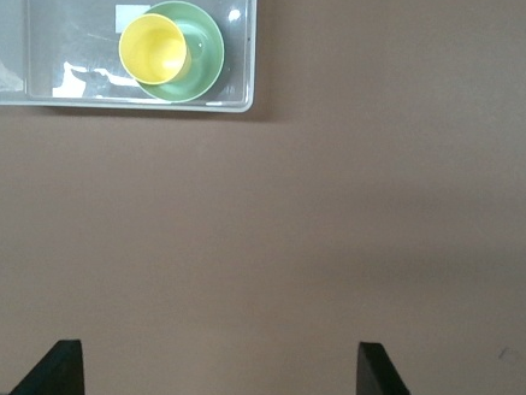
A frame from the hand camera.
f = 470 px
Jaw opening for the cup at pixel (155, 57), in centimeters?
Approximately 7.6 centimeters.

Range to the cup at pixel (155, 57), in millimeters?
Somewhere near 528 millimeters.

